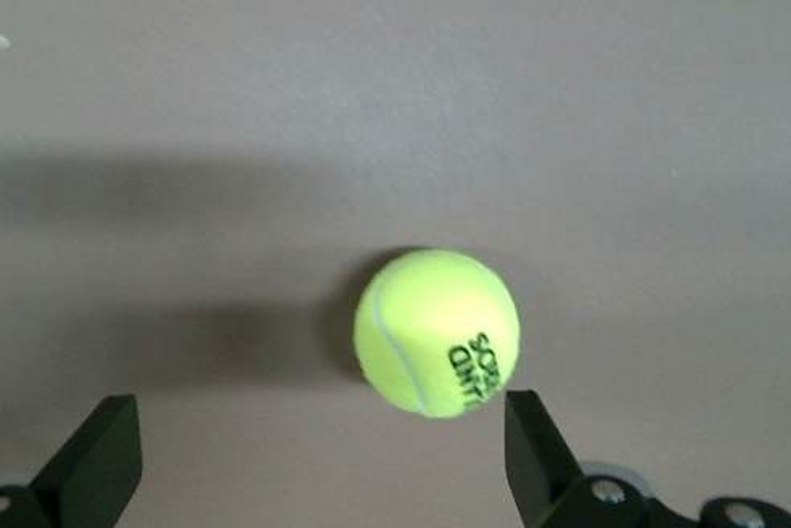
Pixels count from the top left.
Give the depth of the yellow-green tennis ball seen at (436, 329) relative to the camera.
Roughly 9.1 inches.

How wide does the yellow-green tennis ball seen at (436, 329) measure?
Roughly 2.6 inches.

